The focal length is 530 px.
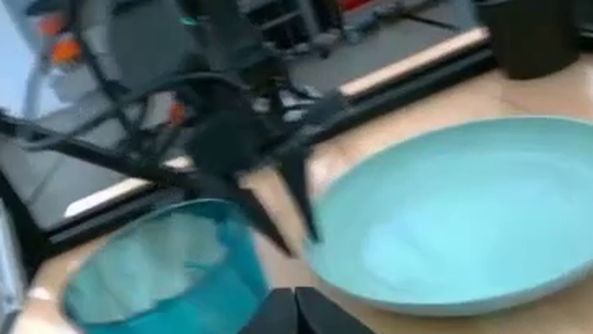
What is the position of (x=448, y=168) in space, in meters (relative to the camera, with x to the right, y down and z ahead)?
(0.139, 0.003, 0.507)

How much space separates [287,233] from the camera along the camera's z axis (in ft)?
1.715

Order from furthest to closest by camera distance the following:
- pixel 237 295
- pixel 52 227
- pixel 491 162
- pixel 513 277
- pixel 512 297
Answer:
pixel 52 227, pixel 491 162, pixel 513 277, pixel 512 297, pixel 237 295

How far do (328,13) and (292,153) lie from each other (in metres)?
4.287

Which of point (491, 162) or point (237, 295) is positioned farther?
point (491, 162)

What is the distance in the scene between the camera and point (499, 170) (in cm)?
48.2

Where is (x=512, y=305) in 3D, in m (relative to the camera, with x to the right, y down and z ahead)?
(0.128, 0.084, 0.323)

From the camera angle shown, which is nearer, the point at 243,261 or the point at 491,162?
the point at 243,261

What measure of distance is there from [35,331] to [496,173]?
1.599 feet

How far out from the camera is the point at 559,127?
1.503 ft

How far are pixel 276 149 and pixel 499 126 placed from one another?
218 millimetres

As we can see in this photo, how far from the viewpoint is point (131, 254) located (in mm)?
250

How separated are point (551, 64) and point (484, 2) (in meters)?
0.105

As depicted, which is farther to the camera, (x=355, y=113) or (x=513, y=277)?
(x=355, y=113)

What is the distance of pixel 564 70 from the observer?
63.4cm

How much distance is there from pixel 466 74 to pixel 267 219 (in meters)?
0.406

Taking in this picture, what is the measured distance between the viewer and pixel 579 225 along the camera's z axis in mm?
390

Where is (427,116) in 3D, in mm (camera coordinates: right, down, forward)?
(155, -59, 660)

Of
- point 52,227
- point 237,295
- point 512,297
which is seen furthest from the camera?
point 52,227

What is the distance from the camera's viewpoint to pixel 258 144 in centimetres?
40.4

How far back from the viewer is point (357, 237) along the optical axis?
0.461 m

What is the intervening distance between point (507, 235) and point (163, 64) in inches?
10.98

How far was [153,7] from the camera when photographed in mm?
352
